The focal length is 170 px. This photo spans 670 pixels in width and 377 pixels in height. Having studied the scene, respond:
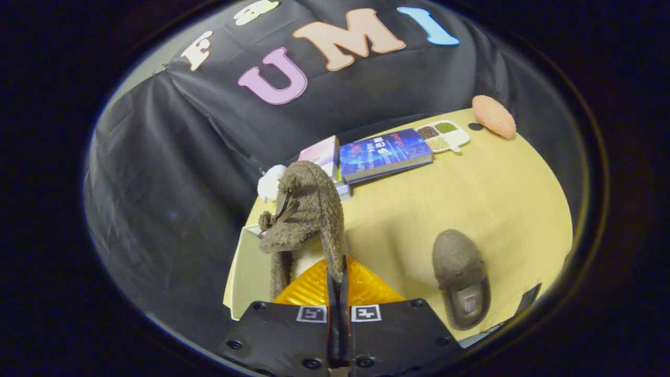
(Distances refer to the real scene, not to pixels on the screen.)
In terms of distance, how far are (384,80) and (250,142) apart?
78.1 cm

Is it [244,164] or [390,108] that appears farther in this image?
[244,164]

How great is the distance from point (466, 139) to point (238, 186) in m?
1.071

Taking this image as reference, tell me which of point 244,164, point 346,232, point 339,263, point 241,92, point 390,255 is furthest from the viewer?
point 244,164

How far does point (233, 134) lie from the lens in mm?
798

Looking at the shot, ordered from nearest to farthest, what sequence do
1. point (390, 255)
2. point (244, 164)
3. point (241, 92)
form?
point (390, 255) → point (241, 92) → point (244, 164)

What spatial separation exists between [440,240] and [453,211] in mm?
105

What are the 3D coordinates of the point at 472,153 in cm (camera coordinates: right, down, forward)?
(38.1, -13.8, 36.6)

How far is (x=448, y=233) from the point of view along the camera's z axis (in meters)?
0.250

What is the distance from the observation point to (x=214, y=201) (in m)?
0.716

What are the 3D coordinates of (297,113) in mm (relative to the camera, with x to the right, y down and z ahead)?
(-201, -448, 715)

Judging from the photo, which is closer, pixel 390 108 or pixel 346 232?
pixel 346 232

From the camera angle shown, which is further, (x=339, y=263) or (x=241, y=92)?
(x=241, y=92)

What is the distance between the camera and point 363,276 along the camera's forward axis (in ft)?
0.345

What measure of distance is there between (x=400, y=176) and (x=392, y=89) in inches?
18.57

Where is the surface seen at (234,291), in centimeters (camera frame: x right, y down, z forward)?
(-20.9, 21.9, 24.1)

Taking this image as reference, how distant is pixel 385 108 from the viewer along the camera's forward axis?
65.7 cm

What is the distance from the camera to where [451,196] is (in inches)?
13.24

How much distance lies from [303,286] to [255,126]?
36.82 inches

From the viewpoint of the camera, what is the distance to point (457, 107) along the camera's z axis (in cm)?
54.6

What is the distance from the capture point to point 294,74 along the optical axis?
0.538m

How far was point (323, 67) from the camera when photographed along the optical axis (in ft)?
1.661

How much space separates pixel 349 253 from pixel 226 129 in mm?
982
